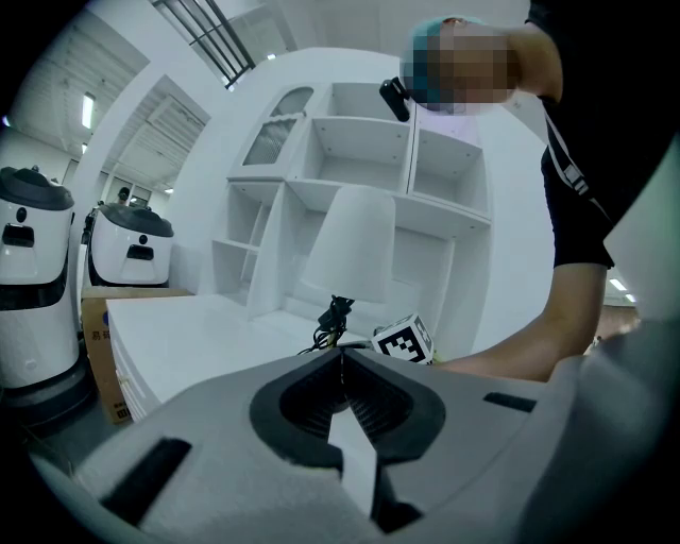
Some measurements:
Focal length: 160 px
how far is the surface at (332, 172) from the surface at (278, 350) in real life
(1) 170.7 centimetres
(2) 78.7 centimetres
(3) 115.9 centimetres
2
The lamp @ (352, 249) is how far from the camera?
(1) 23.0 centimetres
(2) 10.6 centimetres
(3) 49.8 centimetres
1
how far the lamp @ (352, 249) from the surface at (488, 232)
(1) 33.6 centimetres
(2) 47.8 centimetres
2
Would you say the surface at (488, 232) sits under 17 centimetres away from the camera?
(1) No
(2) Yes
1
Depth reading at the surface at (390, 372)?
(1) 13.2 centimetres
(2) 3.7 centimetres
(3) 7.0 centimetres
3
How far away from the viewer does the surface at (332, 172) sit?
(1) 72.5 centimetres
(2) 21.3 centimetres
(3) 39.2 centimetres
1
